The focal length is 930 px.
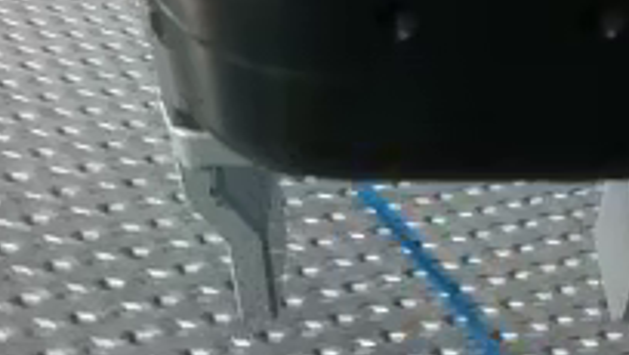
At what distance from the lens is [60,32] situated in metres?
0.48

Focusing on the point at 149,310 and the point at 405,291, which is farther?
the point at 405,291

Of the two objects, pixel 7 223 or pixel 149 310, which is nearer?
pixel 149 310

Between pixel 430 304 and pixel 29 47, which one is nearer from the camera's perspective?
pixel 430 304

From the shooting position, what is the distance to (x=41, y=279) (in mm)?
330

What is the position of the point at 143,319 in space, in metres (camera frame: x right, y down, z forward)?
(-0.058, 0.049, 0.322)

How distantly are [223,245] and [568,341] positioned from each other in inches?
5.41

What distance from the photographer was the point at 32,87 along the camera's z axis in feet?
1.42

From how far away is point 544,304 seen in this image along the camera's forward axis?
1.213ft

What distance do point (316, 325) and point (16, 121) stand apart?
164mm

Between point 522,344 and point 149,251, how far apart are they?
0.14 m

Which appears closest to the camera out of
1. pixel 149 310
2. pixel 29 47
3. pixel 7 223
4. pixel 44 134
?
pixel 149 310

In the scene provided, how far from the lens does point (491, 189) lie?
43.0cm

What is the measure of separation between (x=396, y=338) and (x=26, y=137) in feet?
0.59

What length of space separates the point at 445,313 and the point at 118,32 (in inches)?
9.47

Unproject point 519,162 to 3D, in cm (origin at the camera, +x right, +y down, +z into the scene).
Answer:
(2.0, -0.2, 9.1)

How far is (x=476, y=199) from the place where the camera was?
16.58 inches

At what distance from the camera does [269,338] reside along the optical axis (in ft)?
1.07

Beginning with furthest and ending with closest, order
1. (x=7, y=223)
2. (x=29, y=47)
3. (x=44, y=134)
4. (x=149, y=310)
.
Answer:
(x=29, y=47), (x=44, y=134), (x=7, y=223), (x=149, y=310)

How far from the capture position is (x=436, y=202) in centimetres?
41.4

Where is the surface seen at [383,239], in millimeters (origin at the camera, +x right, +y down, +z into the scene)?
(29, 25, 384)

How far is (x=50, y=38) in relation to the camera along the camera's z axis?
18.73 inches

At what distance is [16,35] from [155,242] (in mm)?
169
